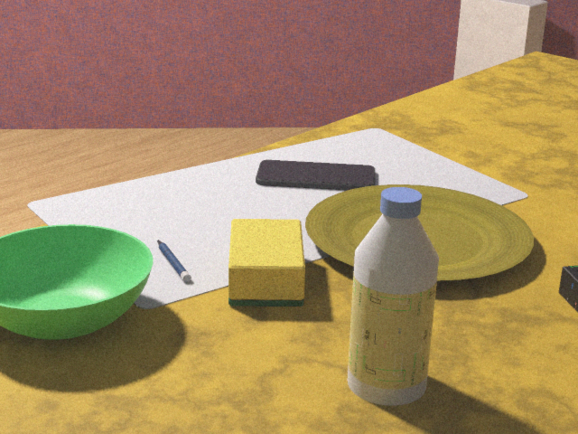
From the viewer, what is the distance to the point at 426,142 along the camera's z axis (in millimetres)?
1331

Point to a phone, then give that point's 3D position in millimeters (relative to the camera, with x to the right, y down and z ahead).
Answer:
[314,174], at (31, -50, 1187)

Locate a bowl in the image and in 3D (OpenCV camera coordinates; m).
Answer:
[69,278], at (-0.205, 0.058, 0.926)

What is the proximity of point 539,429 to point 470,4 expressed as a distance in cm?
315.8

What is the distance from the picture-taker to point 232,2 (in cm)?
366.4

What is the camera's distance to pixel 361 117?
1.418m

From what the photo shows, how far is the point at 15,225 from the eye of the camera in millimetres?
2995

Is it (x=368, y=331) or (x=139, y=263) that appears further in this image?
(x=139, y=263)

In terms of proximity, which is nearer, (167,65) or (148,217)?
(148,217)

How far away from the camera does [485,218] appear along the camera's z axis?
1078mm

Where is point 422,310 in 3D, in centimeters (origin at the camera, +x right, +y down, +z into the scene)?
(10.0, 7.0, 74.6)

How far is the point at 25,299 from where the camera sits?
90.0cm

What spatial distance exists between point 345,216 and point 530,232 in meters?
0.196

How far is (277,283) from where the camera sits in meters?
0.899

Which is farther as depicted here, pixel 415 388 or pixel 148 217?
pixel 148 217

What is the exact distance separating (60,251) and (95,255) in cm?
3.4

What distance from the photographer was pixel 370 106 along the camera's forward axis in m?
3.882

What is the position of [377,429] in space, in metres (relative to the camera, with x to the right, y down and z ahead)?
(0.067, 0.159, 0.746)

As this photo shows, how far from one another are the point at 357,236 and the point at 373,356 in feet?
0.968
